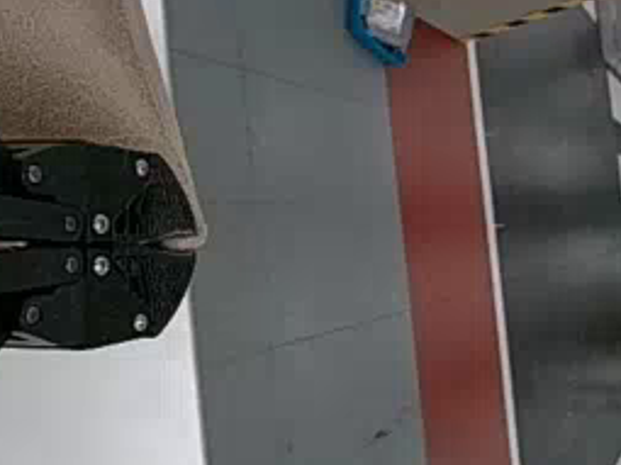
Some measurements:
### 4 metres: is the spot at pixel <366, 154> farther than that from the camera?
no

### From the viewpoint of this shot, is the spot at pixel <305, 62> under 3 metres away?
yes

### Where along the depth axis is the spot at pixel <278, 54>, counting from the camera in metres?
1.73

